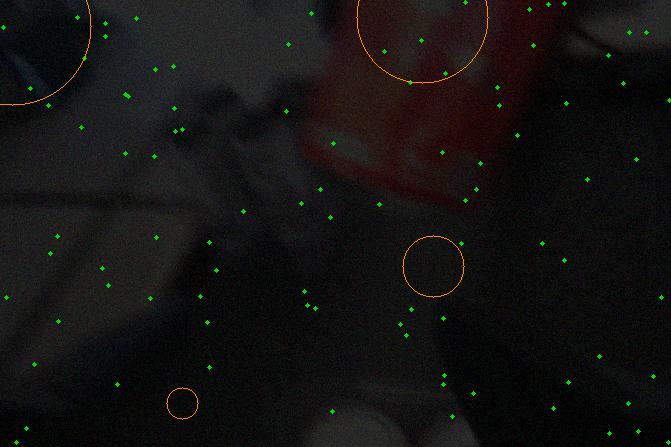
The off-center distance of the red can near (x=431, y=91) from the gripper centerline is four centimetres right.
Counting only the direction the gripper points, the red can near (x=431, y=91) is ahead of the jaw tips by five centimetres.
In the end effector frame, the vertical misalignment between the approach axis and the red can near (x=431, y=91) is five centimetres up.
